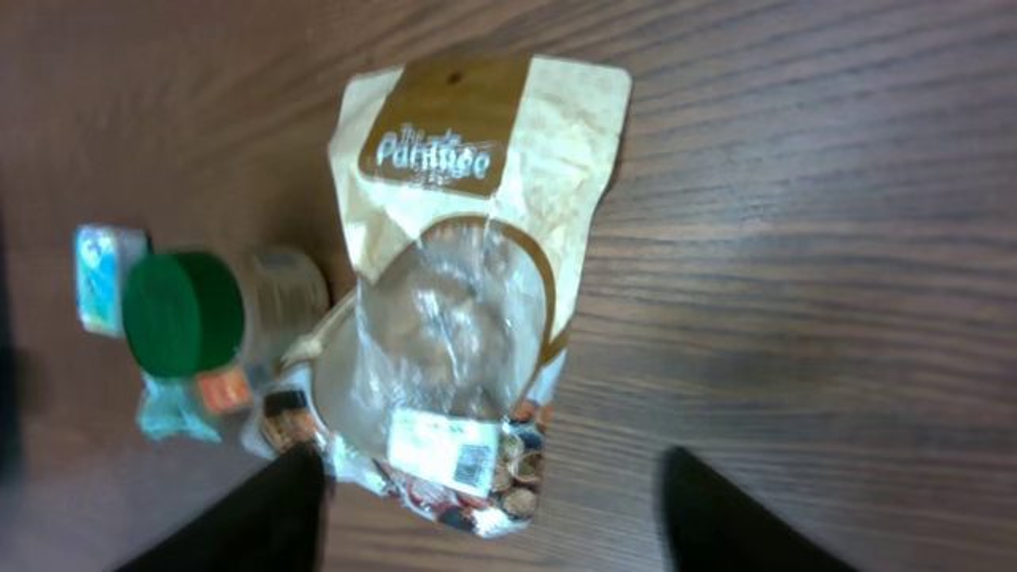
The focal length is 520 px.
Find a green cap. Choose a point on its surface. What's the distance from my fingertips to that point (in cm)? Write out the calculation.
Where the fingertips would meet: pixel (502, 472), depth ≈ 9.5 cm
Green cap: pixel (181, 291), depth ≈ 23.8 cm
Forward = object depth - fingertip depth = 23.8 - 9.5 = 14.3 cm
Right of the fingertips ≈ -14.9 cm
Down from the fingertips ≈ -3.1 cm
Total distance = √(forward² + right² + down²) = √(14.3² + (-14.9)² + (-3.1)²) = 20.9 cm
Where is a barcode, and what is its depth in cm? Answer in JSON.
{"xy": [474, 453], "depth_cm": 23.6}
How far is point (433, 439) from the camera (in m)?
0.236
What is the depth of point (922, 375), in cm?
18.2
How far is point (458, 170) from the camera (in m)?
0.224
